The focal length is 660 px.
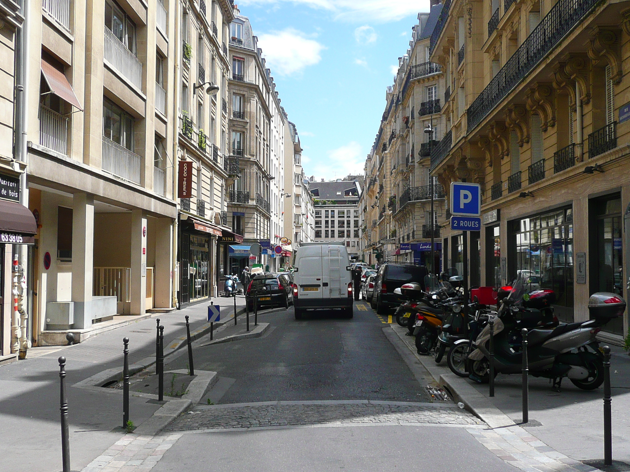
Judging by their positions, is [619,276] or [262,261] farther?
[262,261]

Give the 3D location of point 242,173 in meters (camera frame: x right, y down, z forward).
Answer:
(-6.06, -5.28, 54.98)

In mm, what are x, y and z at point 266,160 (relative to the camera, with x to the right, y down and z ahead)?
(-4847, -7600, 66020)

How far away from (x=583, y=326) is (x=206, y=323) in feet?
47.7

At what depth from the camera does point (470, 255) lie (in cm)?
3008

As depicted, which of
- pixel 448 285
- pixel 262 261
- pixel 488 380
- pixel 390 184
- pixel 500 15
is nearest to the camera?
pixel 488 380

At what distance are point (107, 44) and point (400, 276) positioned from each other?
12829mm

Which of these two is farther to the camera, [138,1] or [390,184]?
[390,184]

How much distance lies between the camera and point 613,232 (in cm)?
1522

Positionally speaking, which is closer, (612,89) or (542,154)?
(612,89)

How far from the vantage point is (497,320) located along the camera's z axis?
9719 mm

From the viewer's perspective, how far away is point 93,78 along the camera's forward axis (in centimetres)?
1679

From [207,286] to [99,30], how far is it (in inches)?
757

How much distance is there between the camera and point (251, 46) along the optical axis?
196 feet

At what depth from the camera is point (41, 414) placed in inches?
327

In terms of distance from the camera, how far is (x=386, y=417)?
8.22 metres

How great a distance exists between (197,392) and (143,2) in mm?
15807

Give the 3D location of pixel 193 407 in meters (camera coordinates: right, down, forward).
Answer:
(-1.67, 2.37, 9.10)

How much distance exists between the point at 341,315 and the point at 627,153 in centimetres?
1267

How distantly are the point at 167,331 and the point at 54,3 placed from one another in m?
8.98

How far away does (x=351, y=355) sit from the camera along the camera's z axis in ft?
45.3

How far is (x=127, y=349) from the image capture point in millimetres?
7784

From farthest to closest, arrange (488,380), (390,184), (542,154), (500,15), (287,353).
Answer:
(390,184)
(500,15)
(542,154)
(287,353)
(488,380)
